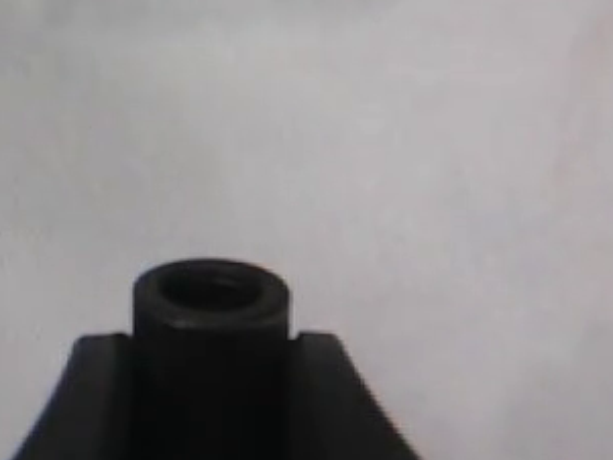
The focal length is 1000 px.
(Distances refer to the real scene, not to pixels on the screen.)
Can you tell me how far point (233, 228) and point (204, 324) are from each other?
0.485 ft

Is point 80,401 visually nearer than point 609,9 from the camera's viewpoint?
Yes

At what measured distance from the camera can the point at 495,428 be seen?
238mm

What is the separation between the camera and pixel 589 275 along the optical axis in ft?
0.80

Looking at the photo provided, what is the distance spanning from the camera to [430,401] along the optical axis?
0.24 meters

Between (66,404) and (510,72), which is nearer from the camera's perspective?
(66,404)

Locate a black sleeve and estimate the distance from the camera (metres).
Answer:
[210,452], 0.107 metres

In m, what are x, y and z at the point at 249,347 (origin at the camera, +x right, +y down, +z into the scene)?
(-0.006, 0.012, 0.105)

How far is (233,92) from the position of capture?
0.26 m

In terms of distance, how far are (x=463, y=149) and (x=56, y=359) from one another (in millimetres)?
113

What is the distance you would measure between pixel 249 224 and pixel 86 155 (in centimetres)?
4.8

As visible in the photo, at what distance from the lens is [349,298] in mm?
246

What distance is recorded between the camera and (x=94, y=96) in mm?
261

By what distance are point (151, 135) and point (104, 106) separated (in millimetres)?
16

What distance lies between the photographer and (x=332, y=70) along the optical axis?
0.845 ft

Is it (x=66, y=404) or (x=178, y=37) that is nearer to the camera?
(x=66, y=404)

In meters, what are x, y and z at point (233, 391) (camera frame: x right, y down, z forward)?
(-0.008, 0.016, 0.105)

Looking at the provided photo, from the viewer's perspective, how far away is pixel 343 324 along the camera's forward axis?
24.5cm
